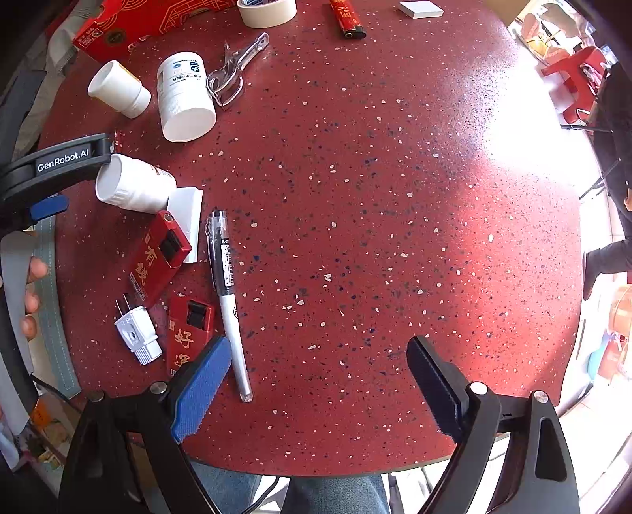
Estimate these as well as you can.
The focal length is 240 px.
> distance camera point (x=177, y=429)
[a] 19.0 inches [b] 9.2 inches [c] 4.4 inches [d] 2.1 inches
d
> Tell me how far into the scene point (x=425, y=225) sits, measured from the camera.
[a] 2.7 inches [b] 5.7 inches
b
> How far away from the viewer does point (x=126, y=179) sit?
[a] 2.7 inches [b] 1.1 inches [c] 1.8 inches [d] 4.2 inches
d
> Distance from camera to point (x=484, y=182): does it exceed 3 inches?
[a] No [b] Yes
b
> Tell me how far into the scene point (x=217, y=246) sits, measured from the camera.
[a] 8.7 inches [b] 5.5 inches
b
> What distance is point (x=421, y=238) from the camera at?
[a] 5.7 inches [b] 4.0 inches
a
